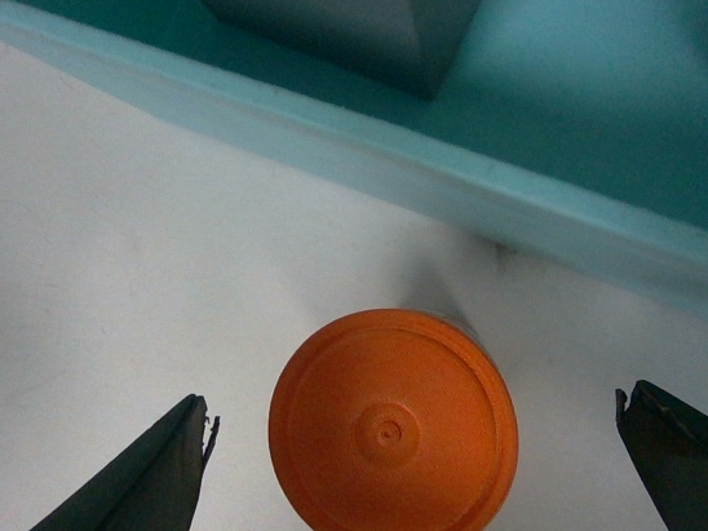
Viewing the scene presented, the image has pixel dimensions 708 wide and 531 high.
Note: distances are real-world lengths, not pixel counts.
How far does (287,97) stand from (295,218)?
10.6cm

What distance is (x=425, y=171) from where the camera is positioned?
0.079 metres

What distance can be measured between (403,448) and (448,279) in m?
0.087

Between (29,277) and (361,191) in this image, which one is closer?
(361,191)

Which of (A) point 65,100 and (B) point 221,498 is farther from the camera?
(A) point 65,100

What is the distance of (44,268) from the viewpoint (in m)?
0.202

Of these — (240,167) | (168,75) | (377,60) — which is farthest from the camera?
(240,167)

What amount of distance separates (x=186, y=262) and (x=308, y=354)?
108mm

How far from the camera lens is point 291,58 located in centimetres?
18.7

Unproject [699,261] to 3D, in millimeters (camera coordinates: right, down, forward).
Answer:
(44, 0, 66)

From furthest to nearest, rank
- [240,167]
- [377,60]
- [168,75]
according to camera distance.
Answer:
[240,167], [377,60], [168,75]

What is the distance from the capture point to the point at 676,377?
0.155 meters

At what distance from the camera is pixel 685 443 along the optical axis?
82 mm

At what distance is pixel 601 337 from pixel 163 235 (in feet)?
0.511

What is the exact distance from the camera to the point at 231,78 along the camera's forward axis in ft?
0.263

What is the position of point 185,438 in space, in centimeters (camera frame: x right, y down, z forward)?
(-2.9, 3.0, 8.7)

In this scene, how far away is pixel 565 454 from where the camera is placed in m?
0.159

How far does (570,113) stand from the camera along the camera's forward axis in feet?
0.546

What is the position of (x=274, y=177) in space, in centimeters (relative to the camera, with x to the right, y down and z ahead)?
(-2.9, -3.1, 18.6)

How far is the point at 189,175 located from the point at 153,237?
0.089ft

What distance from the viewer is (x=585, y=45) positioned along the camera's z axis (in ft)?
0.549

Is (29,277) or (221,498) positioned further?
(29,277)
